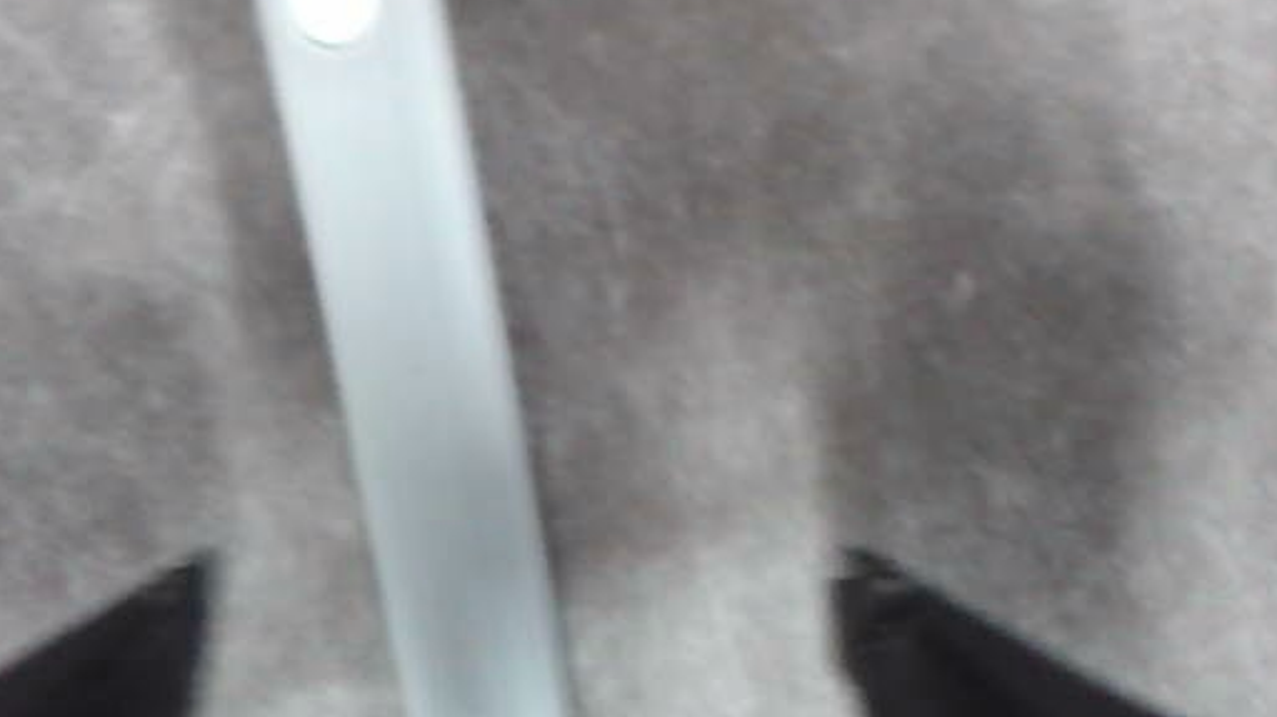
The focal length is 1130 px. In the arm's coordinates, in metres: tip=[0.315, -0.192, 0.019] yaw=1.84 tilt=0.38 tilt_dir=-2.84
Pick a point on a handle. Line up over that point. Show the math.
Handle: pixel (421, 413)
Where the gripper would land: (525, 590)
Offset right in the image ≈ -0.012 m
Offset up in the image ≈ 0.022 m
Image right, in the arm's axes = (cos(yaw), sin(yaw)) = (cos(1.84), sin(1.84)) = (-0.266, 0.964)
Image up, in the arm's axes = (-sin(yaw), cos(yaw)) = (-0.964, -0.266)
Move = offset right × image right + offset up × image up = -0.012 × (-0.266, 0.964) + 0.022 × (-0.964, -0.266) = (-0.018, -0.017) m
Goal = tip + move = (0.315, -0.192) + (-0.018, -0.017) = (0.297, -0.209) m
Length of the move = √((-0.018)² + (-0.017)²) = 0.025 m
Lined up before moving (within 0.02 m)? 0.025 ≥ 0.02, so no
